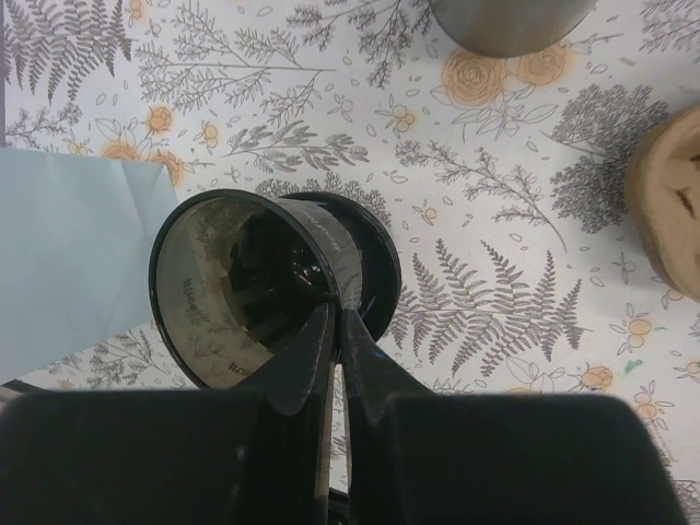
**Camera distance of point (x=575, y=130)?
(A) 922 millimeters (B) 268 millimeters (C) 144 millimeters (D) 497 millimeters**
B

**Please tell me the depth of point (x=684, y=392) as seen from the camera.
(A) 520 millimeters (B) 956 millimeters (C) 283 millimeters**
C

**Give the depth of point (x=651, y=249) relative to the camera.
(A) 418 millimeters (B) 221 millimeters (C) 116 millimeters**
B

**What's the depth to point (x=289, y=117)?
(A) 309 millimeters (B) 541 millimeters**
A

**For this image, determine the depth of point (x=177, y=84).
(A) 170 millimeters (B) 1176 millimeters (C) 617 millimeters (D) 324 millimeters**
D

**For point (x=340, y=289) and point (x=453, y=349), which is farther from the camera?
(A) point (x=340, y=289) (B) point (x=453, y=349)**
B

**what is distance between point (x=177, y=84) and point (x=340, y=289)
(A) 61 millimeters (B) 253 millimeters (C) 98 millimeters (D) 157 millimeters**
B

